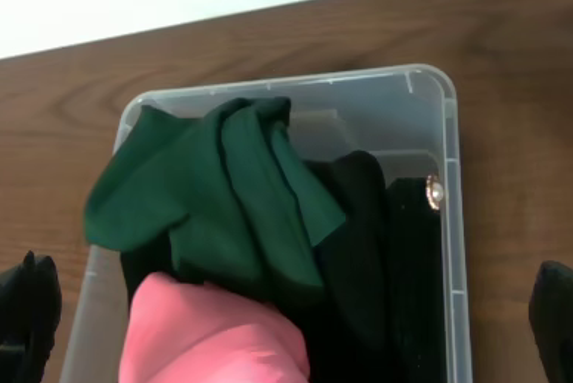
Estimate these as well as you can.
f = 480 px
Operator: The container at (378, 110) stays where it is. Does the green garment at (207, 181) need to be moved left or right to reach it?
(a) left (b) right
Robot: (b)
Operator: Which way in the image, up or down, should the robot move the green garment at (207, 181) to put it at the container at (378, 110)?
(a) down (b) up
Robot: (b)
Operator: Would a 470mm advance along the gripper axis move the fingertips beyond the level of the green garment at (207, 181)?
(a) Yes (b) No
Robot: (a)
